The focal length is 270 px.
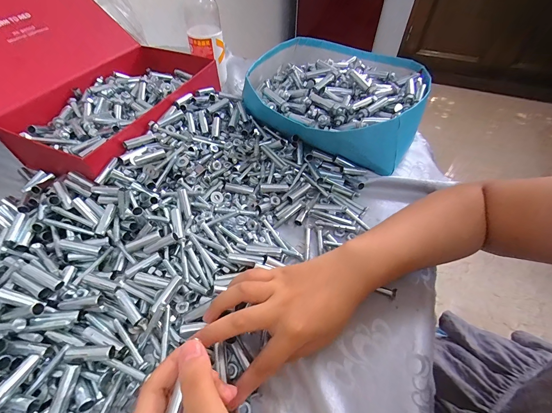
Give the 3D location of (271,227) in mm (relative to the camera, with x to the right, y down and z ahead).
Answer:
(-6, 26, 331)

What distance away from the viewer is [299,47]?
1.749ft

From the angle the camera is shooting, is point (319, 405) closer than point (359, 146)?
Yes

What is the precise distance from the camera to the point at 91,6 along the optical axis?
490 millimetres

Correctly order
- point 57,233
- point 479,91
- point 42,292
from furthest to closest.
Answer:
point 479,91
point 57,233
point 42,292

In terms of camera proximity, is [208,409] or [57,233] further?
[57,233]

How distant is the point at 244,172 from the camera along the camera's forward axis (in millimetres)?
383

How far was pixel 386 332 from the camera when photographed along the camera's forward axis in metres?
0.27

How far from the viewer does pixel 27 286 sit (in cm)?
25.6

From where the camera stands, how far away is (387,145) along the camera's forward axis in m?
0.37

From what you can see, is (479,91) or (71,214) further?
(479,91)

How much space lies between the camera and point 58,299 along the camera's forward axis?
0.864ft

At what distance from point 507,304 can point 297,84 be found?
3.960ft

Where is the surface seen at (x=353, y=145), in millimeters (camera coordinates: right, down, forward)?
(108, -84, 370)

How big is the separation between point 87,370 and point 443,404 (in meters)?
0.41

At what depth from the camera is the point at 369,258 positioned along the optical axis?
25.9 centimetres

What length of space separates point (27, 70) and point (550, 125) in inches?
109.01

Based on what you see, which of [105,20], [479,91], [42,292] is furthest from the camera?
[479,91]

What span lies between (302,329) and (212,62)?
465 millimetres

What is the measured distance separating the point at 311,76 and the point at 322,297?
0.35 meters

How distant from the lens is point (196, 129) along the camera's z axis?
0.41m

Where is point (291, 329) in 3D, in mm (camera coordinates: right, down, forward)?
(12, 100, 215)

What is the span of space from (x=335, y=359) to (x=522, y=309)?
1.20 meters
